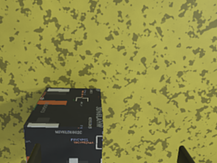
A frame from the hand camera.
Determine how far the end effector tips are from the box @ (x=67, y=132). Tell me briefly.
The Euclidean distance from the gripper fingertips to the box @ (x=67, y=132) is 63 mm.
